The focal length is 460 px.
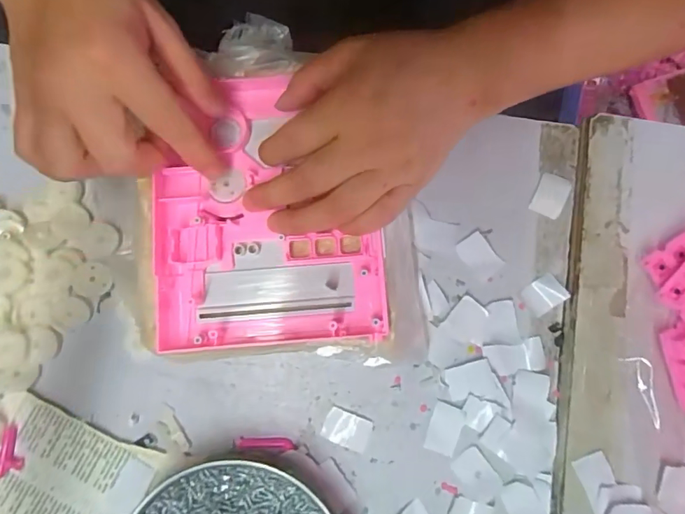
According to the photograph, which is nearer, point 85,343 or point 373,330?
point 373,330

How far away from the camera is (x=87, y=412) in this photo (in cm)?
30.8

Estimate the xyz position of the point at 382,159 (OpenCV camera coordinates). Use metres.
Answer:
(0.022, -0.053, 0.245)

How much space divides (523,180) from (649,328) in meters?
0.120

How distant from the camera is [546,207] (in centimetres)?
31.1

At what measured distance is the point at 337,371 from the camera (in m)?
0.307

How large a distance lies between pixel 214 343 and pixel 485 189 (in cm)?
20.2

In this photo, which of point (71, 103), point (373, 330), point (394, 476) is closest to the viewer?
point (71, 103)

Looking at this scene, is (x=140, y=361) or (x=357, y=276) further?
(x=140, y=361)

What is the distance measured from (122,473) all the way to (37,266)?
0.143 meters

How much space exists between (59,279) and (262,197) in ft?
0.507

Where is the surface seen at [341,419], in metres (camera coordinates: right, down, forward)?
(0.000, 0.101, 0.305)

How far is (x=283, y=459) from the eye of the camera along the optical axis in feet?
0.991

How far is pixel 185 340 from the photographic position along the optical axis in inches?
10.86

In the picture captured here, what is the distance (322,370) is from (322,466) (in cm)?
5.7

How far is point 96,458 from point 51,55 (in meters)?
0.239

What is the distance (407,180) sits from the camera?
0.842ft

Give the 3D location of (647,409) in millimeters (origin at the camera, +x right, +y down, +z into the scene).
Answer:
(183, 90, 286)

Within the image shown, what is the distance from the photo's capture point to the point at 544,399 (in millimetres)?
300

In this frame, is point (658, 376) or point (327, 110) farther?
point (658, 376)

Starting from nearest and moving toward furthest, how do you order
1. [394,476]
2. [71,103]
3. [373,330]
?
[71,103] < [373,330] < [394,476]

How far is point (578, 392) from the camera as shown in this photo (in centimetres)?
29.0

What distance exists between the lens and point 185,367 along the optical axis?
0.313 metres
